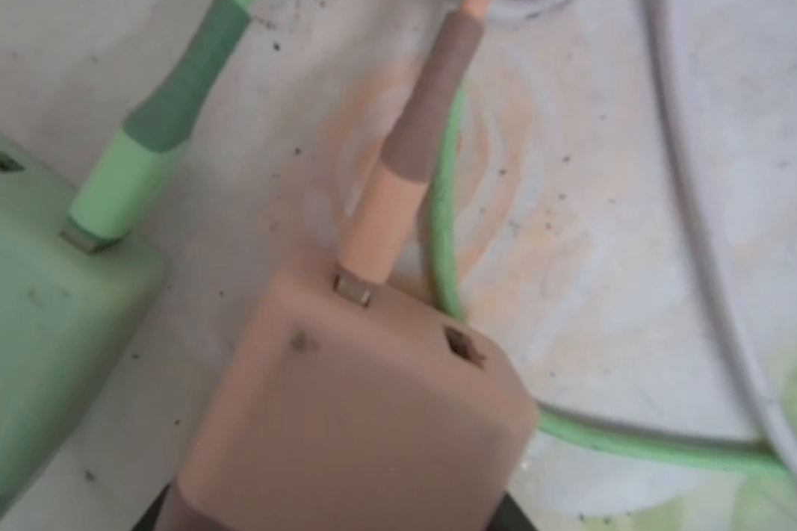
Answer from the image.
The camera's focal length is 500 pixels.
wrist-cam gripper alignment to the two-tone pink plug @ 350,452:
0 cm to the right, 3 cm up
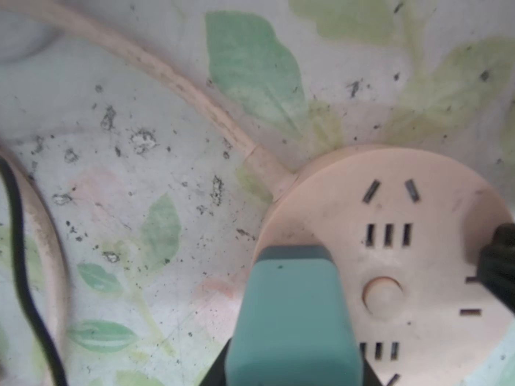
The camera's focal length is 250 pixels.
wrist-cam gripper alignment to the round pink power strip @ 423,212:
5 cm to the right, 5 cm up
